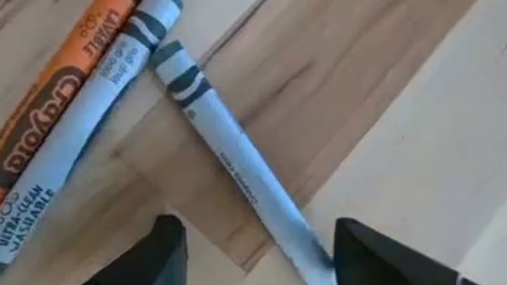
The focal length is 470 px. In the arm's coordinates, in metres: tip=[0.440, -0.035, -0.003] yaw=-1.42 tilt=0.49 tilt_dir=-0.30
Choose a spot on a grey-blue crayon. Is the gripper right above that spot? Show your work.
Grey-blue crayon: pixel (235, 172)
Where the gripper would land: (262, 235)
Error right in the picture: about -0.008 m
Error up in the picture: about 0.015 m
Picture right, in the arm's axes = (cos(yaw), sin(yaw)) = (cos(-1.42), sin(-1.42)) = (0.150, -0.989)
Picture up, in the arm's axes = (-sin(yaw), cos(yaw)) = (0.989, 0.150)
Move = error right * picture right + error up * picture up = -0.008 * (0.150, -0.989) + 0.015 * (0.989, 0.150) = (0.014, 0.010) m
New position = tip + move = (0.440, -0.035) + (0.014, 0.010) = (0.454, -0.025) m
Length of the move = sqrt(0.014^2 + 0.010^2) = 0.017 m
Lined up (within 0.02 m)? 0.017 < 0.02, so yes
